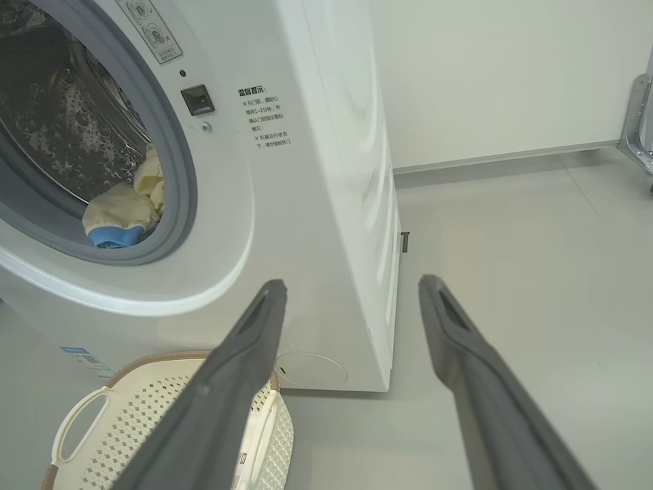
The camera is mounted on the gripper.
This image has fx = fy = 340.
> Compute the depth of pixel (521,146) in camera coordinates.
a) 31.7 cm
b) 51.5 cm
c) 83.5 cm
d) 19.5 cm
c)
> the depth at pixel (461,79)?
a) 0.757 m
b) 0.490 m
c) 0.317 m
a)
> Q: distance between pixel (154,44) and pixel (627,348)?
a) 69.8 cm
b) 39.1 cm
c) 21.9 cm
a)
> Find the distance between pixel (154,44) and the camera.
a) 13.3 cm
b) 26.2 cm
b)
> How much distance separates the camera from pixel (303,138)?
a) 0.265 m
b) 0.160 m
a)
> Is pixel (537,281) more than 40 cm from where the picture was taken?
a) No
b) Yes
b)
